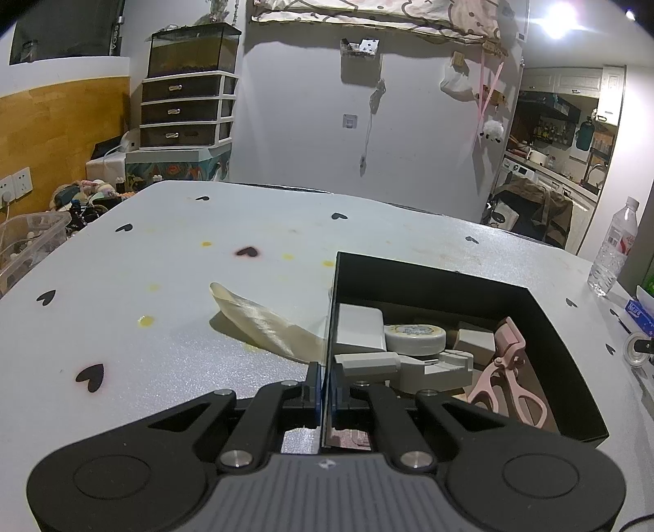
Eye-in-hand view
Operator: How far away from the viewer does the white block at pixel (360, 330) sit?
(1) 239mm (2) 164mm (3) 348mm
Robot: (1) 239mm
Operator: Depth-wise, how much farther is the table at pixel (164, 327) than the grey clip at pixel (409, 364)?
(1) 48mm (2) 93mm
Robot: (1) 48mm
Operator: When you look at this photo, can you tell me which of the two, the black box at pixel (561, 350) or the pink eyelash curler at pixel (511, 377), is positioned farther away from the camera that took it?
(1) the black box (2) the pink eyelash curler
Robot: (2) the pink eyelash curler
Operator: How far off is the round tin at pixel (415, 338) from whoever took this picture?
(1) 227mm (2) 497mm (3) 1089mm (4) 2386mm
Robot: (1) 227mm
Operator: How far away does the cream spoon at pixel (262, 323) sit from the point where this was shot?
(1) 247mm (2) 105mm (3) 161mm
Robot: (1) 247mm
